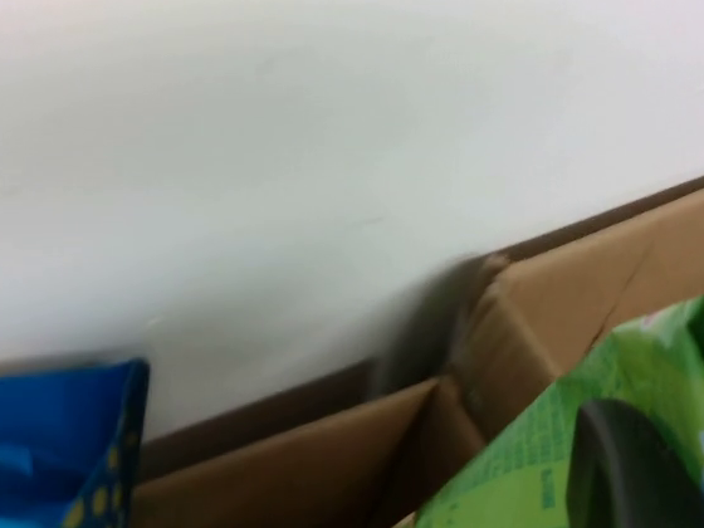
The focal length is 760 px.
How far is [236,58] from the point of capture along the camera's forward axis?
0.17m

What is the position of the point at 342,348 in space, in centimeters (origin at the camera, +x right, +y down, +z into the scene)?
(-0.4, 3.2, 28.5)

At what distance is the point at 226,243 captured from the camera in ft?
0.69

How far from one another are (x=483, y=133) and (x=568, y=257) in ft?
0.25

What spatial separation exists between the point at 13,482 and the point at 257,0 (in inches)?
4.95

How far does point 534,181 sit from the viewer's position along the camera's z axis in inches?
10.53

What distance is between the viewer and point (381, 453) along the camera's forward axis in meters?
0.30

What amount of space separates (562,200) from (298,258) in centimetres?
11.2

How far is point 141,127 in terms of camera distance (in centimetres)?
17.0

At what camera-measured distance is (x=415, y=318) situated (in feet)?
0.97

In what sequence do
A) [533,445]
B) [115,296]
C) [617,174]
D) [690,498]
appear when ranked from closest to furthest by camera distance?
[690,498]
[533,445]
[115,296]
[617,174]

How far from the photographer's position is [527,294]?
283 millimetres

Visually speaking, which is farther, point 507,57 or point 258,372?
point 258,372

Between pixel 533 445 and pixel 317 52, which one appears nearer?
pixel 533 445

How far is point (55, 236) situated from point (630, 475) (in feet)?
0.46

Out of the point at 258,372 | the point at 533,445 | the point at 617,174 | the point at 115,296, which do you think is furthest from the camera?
the point at 617,174

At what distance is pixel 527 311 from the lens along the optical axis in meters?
0.29

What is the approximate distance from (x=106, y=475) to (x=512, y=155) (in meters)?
0.16

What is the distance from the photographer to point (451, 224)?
0.26 m

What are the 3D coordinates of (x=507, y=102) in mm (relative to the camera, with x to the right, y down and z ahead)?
(46, -48, 228)

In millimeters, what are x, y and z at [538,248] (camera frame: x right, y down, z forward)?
(75, -6, 306)

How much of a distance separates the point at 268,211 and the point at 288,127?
0.03 meters

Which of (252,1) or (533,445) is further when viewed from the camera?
(252,1)
